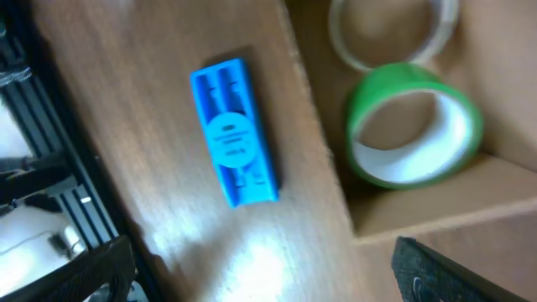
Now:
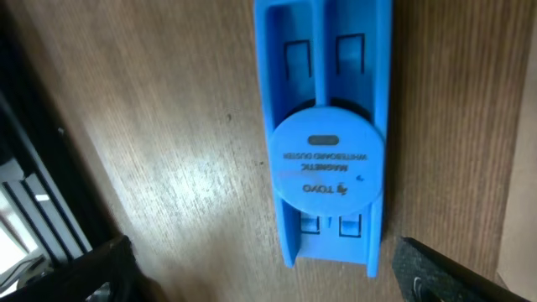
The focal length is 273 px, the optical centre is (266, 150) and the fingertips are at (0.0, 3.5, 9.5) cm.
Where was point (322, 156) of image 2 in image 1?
[229, 135]
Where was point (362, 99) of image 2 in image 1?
[242, 107]
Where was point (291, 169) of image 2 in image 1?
[218, 145]
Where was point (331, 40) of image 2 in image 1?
[225, 85]
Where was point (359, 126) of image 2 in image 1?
[241, 118]
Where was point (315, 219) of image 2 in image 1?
[241, 177]
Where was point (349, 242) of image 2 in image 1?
[261, 187]
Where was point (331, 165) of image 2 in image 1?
[234, 139]
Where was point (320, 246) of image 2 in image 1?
[248, 194]
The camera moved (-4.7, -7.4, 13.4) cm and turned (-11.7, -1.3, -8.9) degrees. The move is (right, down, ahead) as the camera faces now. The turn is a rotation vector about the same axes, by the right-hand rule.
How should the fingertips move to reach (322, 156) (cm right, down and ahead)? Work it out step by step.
Same point in image 1: (229, 135)
Lens distortion: small
Without the rotation = (229, 135) rotated by (11.7, 1.3, 8.9) degrees = (241, 73)
Parallax in y = 73 - 156 = -83 px
Pixels from centre = 73 - 150 = -77 px
Depth = (focal length * move down - pixels from centre * move ahead) / parallax = (273 * (-7.4) - (-77) * 13.4) / (-83) = (-2020.2 - (-1031.8)) / (-83) = -988.4 / (-83) = 11.9 cm
Right of the camera = (x - centre x) * depth / focal length = (322 - 266) * 11.9 / 273 = 2.4 cm
Down from the camera = (y - centre y) * depth / focal length = (156 - 150) * 11.9 / 273 = 0.3 cm
Offset = (right, down, depth) - fingertips = (2.4, 0.3, 11.9) - (0.0, 3.5, 9.5) = (2.4, -3.2, 2.4) cm
If I closed now, would that point be between the fingertips? no
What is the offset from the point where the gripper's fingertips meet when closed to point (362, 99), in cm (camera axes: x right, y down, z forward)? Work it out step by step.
Same point in image 1: (242, 107)
Lens distortion: small
Without the rotation = (242, 107) rotated by (11.7, 1.3, 8.9) degrees = (259, 44)
Parallax in x = 259 - 362 = -103 px
Pixels from centre = 259 - 266 = -7 px
Depth = (focal length * move right - pixels from centre * move ahead) / parallax = (273 * (-4.7) - (-7) * 13.4) / (-103) = (-1283.1 - (-93.8)) / (-103) = -1189.3 / (-103) = 11.5 cm
Right of the camera = (x - centre x) * depth / focal length = (362 - 266) * 11.5 / 273 = 4.0 cm
Down from the camera = (y - centre y) * depth / focal length = (99 - 150) * 11.5 / 273 = -2.1 cm
Offset = (right, down, depth) - fingertips = (4.0, -2.1, 11.5) - (0.0, 3.5, 9.5) = (4.0, -5.6, 2.0) cm
If I closed now, would that point be between the fingertips? no
